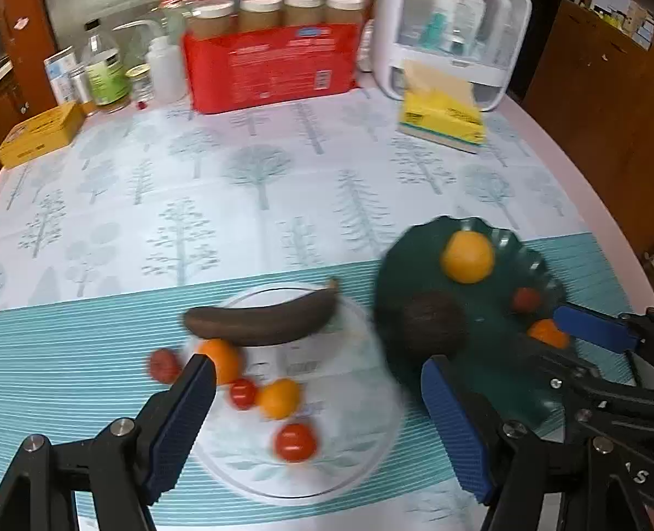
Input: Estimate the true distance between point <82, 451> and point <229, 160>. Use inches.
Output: 16.5 inches
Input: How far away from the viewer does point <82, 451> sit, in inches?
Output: 2.4 inches
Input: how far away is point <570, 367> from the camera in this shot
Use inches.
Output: 4.7 inches
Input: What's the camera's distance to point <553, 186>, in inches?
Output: 18.4 inches
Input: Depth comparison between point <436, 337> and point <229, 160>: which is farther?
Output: point <229, 160>
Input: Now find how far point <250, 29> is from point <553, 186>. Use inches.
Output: 21.2 inches
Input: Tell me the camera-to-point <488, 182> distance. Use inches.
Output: 17.5 inches
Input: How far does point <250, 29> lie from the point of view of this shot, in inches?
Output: 15.2 inches
